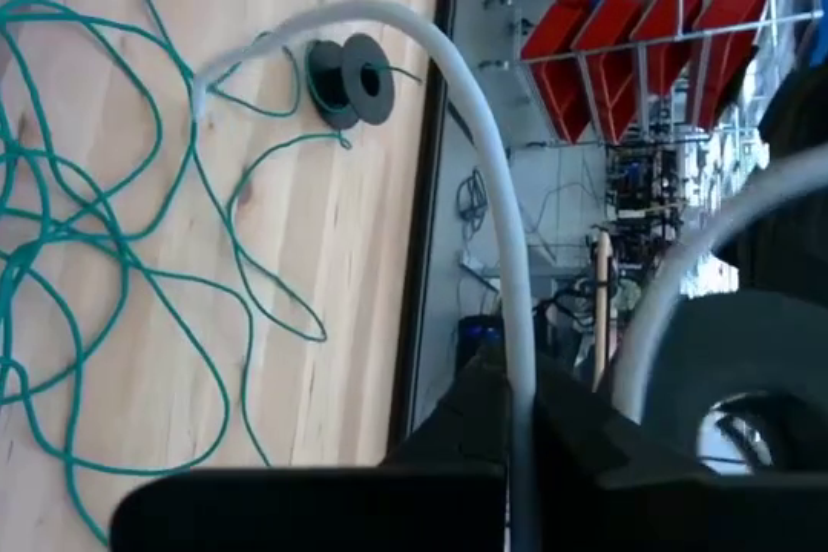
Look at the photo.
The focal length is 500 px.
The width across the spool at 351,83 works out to sixty-six millimetres.
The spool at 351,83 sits three hundred sixty-five millimetres from the camera.
